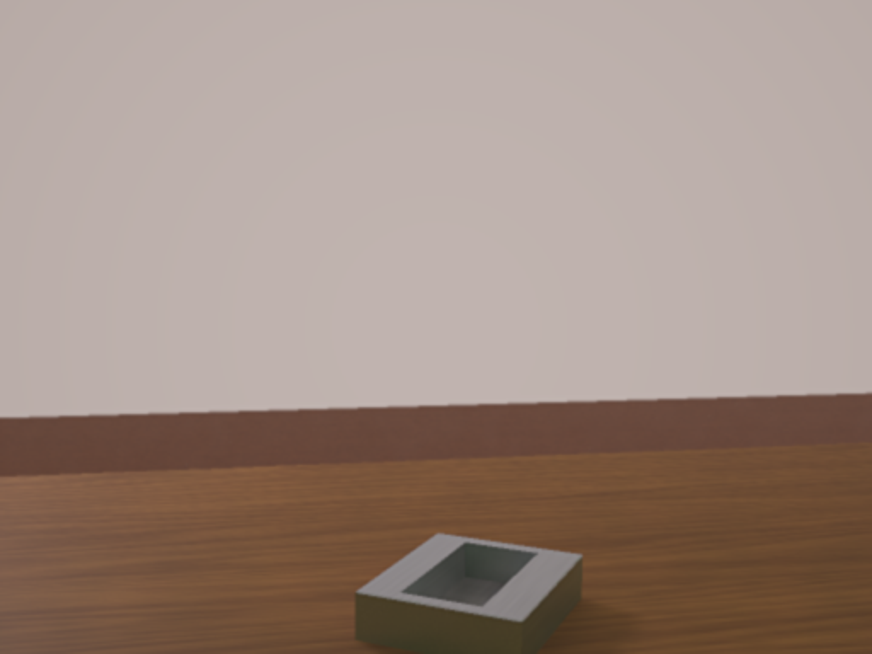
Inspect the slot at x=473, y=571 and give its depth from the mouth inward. roughly 0.6 inches
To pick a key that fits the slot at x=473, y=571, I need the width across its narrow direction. roughly 1.2 inches
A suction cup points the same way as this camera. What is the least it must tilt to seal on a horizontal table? roughly 83 deg
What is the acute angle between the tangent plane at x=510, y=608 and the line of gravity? roughly 89 deg
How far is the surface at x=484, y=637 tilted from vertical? roughly 0 deg
